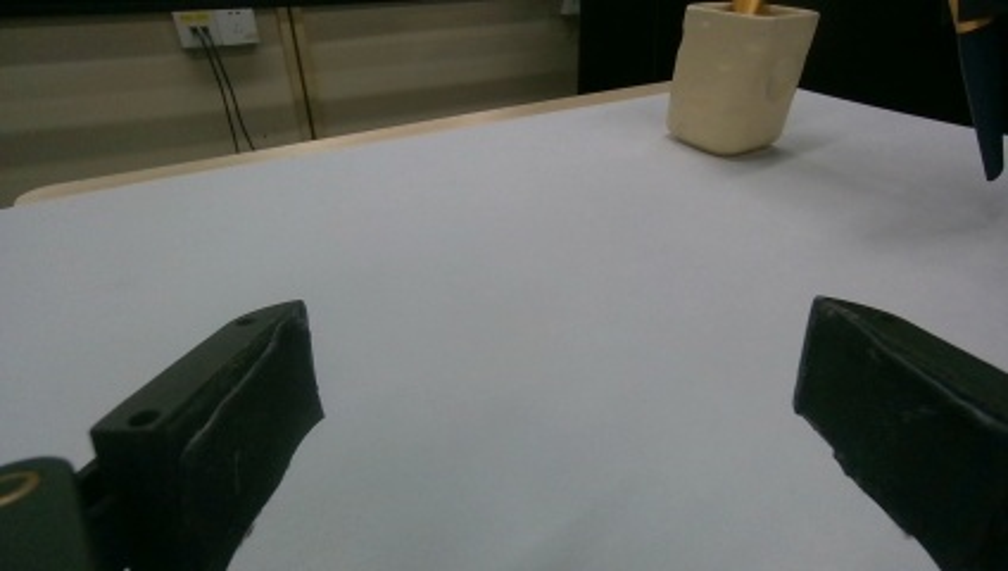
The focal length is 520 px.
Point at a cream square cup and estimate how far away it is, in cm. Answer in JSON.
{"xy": [740, 60], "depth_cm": 39.1}
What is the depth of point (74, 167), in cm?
118.8
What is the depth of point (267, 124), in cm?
137.9
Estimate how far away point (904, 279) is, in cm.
28.7
